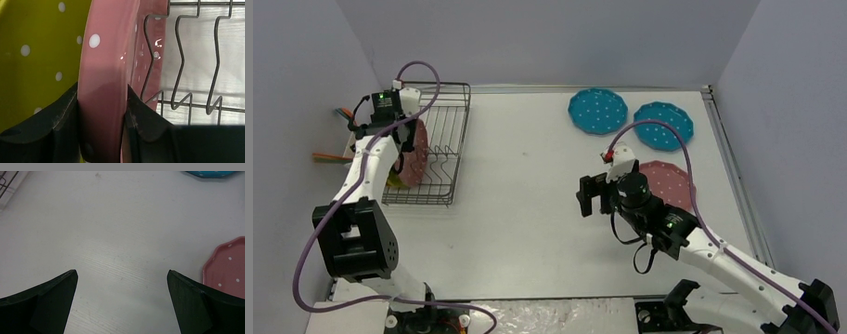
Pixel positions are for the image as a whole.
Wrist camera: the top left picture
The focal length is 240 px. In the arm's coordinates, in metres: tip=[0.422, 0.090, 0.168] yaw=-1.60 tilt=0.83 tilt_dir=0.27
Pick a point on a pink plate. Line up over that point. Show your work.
Pink plate: at (123, 51)
Spot straight below the gripper: (131, 70)
Offset right in the image ≈ 0.025 m (measured parallel to the ground, though from here the point appears left of the landing spot)
Offset up in the image ≈ 0.026 m
Image right, in the arm's axes = (cos(yaw), sin(yaw)) = (cos(-1.60), sin(-1.60)) = (-0.029, -1.000)
Image up, in the arm's axes = (-sin(yaw), cos(yaw)) = (1.000, -0.029)
Move = offset right × image right + offset up × image up = 0.025 × (-0.029, -1.000) + 0.026 × (1.000, -0.029) = (0.025, -0.026) m
New position = tip + move = (0.422, 0.090) + (0.025, -0.026) = (0.447, 0.064) m
Distance to move = √(0.025² + (-0.026)²) = 0.036 m
Already lined up (within 0.02 m)? 0.036 ≥ 0.02, so no
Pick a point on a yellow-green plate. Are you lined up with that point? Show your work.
Yellow-green plate: at (35, 44)
Spot straight below the gripper: (131, 70)
Offset right in the image ≈ -0.044 m
Offset up in the image ≈ 0.026 m
Image right, in the arm's axes = (cos(yaw), sin(yaw)) = (cos(-1.60), sin(-1.60)) = (-0.029, -1.000)
Image up, in the arm's axes = (-sin(yaw), cos(yaw)) = (1.000, -0.029)
Move = offset right × image right + offset up × image up = -0.044 × (-0.029, -1.000) + 0.026 × (1.000, -0.029) = (0.027, 0.043) m
New position = tip + move = (0.422, 0.090) + (0.027, 0.043) = (0.449, 0.133) m
Distance to move = √(0.027² + 0.043²) = 0.051 m
Lined up (within 0.02 m)? 0.051 ≥ 0.02, so no
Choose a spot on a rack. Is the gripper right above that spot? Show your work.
Rack: at (223, 33)
Spot straight below the gripper: (131, 70)
Offset right in the image ≈ 0.087 m
Offset up in the image ≈ 0.036 m
Image right, in the arm's axes = (cos(yaw), sin(yaw)) = (cos(-1.60), sin(-1.60)) = (-0.029, -1.000)
Image up, in the arm's axes = (-sin(yaw), cos(yaw)) = (1.000, -0.029)
Move = offset right × image right + offset up × image up = 0.087 × (-0.029, -1.000) + 0.036 × (1.000, -0.029) = (0.033, -0.088) m
New position = tip + move = (0.422, 0.090) + (0.033, -0.088) = (0.455, 0.002) m
Distance to move = √(0.033² + (-0.088)²) = 0.094 m
Lined up (within 0.02 m)? 0.094 ≥ 0.02, so no
